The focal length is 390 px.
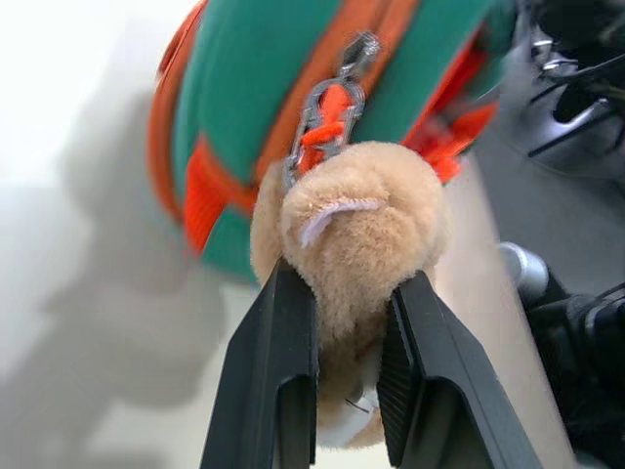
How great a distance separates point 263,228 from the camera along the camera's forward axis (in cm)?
9.0

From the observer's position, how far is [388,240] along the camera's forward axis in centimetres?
7.0

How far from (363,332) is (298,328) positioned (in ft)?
0.053

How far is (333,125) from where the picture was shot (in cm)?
9.6

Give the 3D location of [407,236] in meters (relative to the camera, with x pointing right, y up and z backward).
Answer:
(0.018, 0.000, -0.072)

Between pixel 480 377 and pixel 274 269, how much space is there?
41 millimetres

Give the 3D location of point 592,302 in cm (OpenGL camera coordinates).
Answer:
(29.0, -6.9, -39.4)

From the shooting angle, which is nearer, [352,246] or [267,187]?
[352,246]

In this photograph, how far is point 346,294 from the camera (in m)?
0.071

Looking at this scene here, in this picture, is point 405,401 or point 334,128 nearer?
point 405,401

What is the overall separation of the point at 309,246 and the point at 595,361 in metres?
0.402

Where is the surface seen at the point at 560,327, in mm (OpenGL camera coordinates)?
(253, -94, -389)

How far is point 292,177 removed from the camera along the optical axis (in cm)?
9.2

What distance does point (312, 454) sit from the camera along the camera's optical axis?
6.8cm

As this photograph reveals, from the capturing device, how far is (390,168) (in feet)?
0.253

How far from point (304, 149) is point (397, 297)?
46 mm

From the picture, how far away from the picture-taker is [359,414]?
0.082 m

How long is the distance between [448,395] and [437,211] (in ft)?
0.114

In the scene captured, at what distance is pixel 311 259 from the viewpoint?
7.2cm

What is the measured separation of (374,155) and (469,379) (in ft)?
0.148
